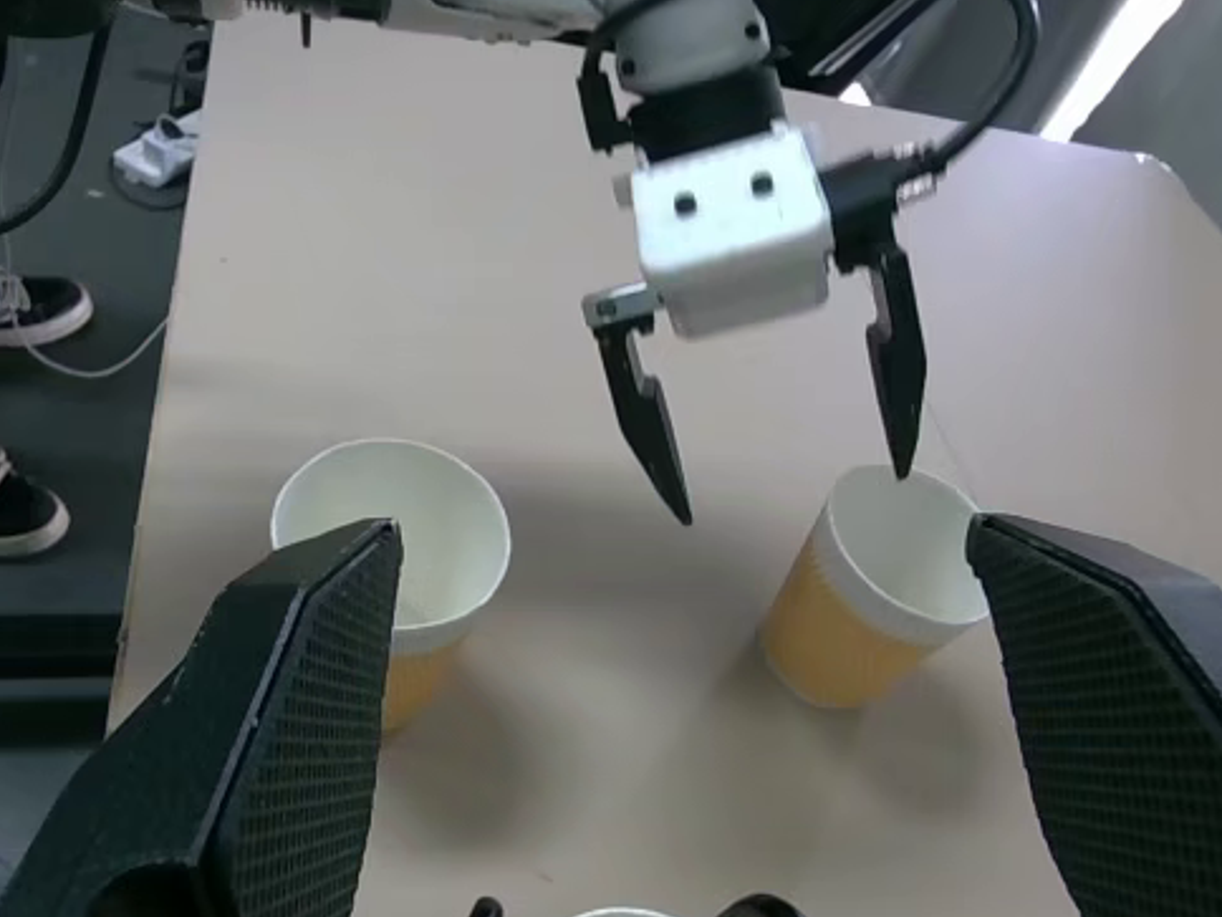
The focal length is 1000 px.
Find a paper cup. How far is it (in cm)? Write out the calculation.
Pixel: (905, 559)
Opposite edges: (828, 706), (945, 482)
Size in the image = √((945 - 828)² + (706 - 482)²) = 253 px
Actual size ≈ 10.2 cm
Depth = focal length · actual size / size in the image = 1000 · 10.2 / 253 = 40.3 cm
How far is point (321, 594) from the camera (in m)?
0.081
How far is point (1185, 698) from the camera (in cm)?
6.9
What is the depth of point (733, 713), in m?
0.394
